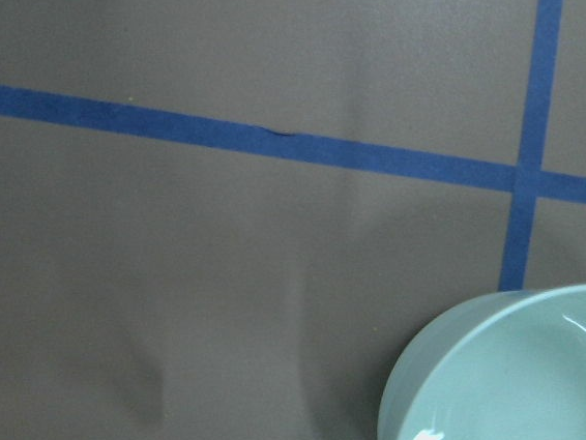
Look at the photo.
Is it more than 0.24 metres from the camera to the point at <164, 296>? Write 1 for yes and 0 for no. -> 0
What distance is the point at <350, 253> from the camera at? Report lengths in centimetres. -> 17.5 centimetres
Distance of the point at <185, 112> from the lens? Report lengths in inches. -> 6.5 inches
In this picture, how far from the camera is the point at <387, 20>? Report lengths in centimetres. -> 17.2 centimetres
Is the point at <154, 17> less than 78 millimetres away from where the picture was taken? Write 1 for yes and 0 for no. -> 0
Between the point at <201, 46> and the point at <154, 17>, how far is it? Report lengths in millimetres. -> 18 millimetres
